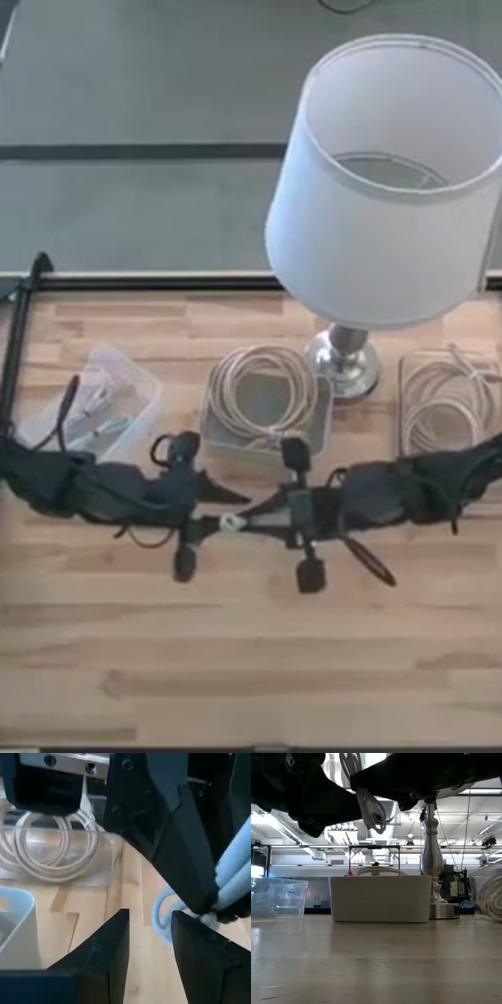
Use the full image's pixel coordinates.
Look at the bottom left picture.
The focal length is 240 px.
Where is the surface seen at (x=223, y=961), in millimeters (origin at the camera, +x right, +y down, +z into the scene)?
(25, 22, 62)

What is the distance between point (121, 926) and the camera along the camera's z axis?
87mm

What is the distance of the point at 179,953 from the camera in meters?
0.094

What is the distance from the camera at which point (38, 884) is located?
1.269 ft

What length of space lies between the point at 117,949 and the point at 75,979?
0.035 meters

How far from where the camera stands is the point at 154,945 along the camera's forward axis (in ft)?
0.970

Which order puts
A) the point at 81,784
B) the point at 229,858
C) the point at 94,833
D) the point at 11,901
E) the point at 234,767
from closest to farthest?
the point at 229,858
the point at 234,767
the point at 81,784
the point at 11,901
the point at 94,833

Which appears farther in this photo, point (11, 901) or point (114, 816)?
point (11, 901)

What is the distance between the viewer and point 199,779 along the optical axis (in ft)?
0.440

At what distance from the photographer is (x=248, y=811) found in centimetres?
11.1

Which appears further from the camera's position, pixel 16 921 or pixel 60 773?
pixel 16 921

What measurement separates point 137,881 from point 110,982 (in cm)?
34.6

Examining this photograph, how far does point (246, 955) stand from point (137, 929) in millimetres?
257

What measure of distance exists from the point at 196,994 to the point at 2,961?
0.522 ft

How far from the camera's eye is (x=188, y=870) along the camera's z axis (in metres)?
0.091

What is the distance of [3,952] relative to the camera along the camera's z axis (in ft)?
0.598

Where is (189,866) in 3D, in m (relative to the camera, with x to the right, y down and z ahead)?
(0.024, -0.004, 0.091)

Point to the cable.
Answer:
(161,915)
